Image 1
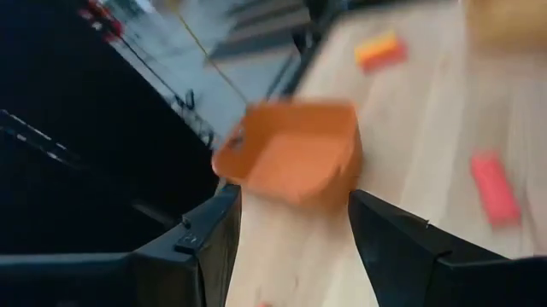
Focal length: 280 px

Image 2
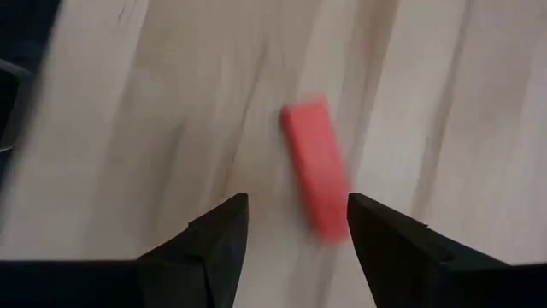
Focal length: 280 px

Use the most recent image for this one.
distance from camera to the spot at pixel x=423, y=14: 6.7 inches
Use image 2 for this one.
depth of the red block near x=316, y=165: 5.8 inches
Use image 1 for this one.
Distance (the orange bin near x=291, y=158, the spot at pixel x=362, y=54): 9.5 inches
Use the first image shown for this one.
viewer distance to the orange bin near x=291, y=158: 17.8 inches
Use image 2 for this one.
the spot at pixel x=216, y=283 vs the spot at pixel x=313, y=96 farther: The spot at pixel x=313, y=96
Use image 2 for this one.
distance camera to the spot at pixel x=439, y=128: 6.7 inches
